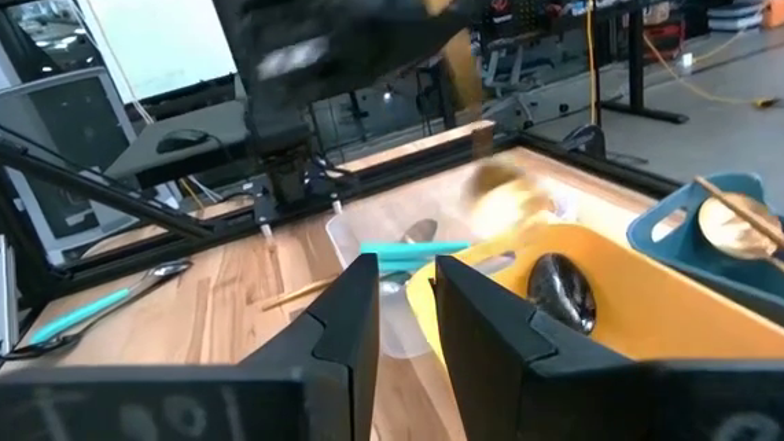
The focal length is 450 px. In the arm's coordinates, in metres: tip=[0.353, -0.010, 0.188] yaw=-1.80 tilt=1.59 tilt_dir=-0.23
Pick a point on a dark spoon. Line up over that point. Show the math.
Dark spoon: at (560, 290)
Going straight down, the gripper lands: below the image
Error right in the image ~ 0.093 m
Error up in the image ~ 0.175 m
Image right, in the arm's axes = (cos(yaw), sin(yaw)) = (cos(-1.80), sin(-1.80)) = (-0.227, -0.974)
Image up, in the arm's axes = (-sin(yaw), cos(yaw)) = (0.974, -0.227)
Move = error right * image right + error up * image up = 0.093 * (-0.227, -0.974) + 0.175 * (0.974, -0.227) = (0.149, -0.130) m
New position = tip + move = (0.353, -0.010) + (0.149, -0.130) = (0.502, -0.140) m
Length of the move = sqrt(0.149**2 + (-0.130)**2) = 0.198 m
Lined up before moving (within 0.02 m)? 0.198 >= 0.02, so no
